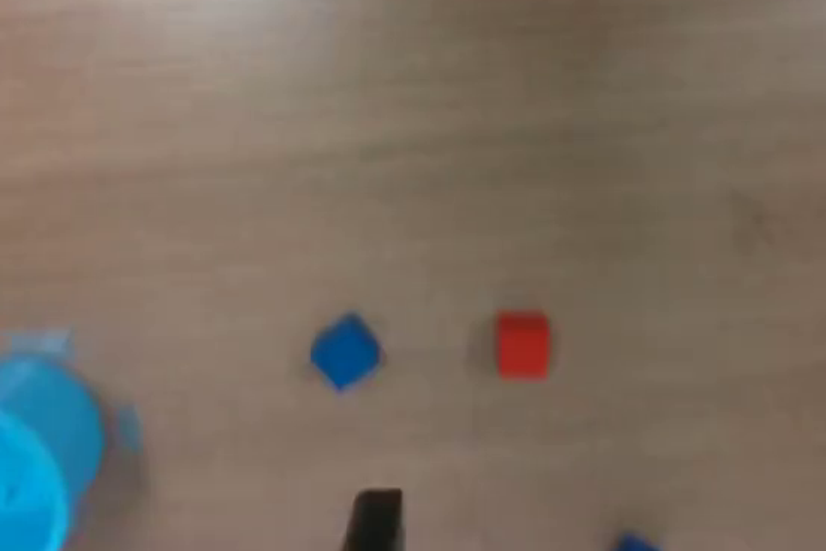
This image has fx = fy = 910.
To grasp the dark-blue cube at (x=347, y=353), the gripper must open about 0.032m.
To grasp the red cube at (x=523, y=333), the gripper must open about 0.027m.
